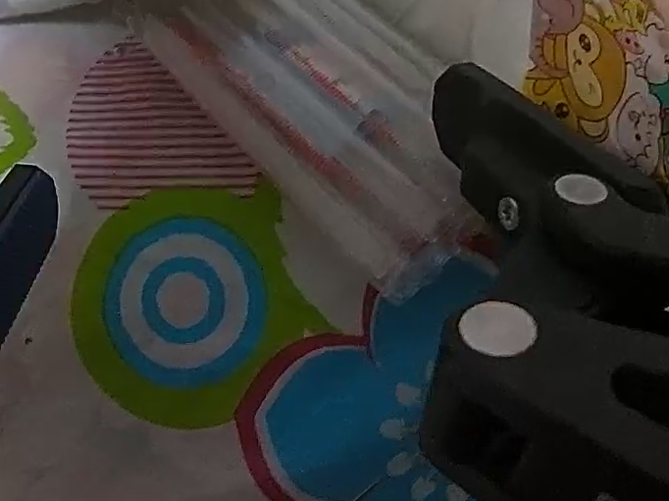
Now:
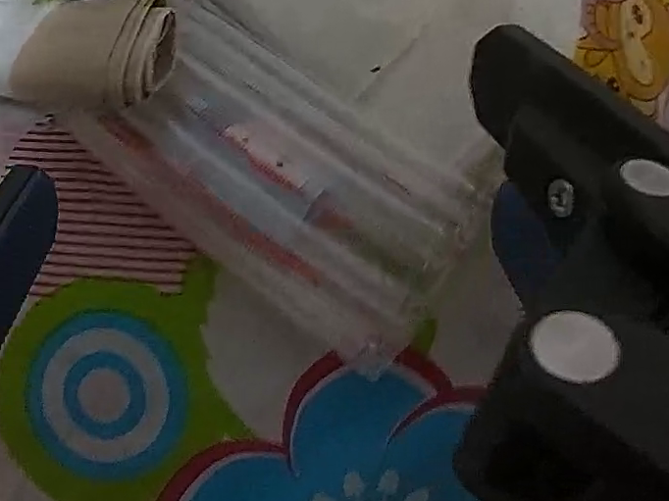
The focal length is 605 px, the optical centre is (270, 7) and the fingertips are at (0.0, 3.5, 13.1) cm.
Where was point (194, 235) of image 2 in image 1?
[256, 154]
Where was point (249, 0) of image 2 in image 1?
out of view
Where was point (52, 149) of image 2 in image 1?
[124, 74]
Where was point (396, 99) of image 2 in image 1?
[436, 16]
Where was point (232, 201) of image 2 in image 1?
[293, 116]
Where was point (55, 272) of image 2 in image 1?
[129, 185]
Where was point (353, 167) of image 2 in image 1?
[396, 84]
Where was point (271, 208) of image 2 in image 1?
[327, 121]
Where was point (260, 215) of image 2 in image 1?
[317, 130]
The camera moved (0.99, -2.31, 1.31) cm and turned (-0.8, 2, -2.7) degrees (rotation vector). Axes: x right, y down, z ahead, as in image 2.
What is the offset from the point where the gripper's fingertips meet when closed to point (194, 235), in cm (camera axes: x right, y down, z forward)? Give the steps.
Match in image 1: (256, 154)
Lens distortion: too large to triangulate
Depth by eye ≈ 12.9 cm
Right of the camera ≈ -1.7 cm
Down from the camera ≈ 5.1 cm
From the fingertips = (right, down, depth) - fingertips = (-1.7, 5.1, 12.9) - (0.0, 3.5, 13.1) = (-1.7, 1.6, -0.2) cm
Between the fingers? maybe
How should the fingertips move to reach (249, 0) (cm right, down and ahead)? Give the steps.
Match in image 1: out of view, so can't triangulate
Depth by eye ≈ 15.8 cm
Right of the camera = (x - centre x) * depth / focal length = (249 - 270) * 15.8 / 605 = -0.5 cm
Down from the camera = (y - centre y) * depth / focal length = (0 - 7) * 15.8 / 605 = -0.2 cm
From the fingertips = (right, down, depth) - fingertips = (-0.5, -0.2, 15.8) - (0.0, 3.5, 13.1) = (-0.5, -3.7, 2.7) cm
Between the fingers? no
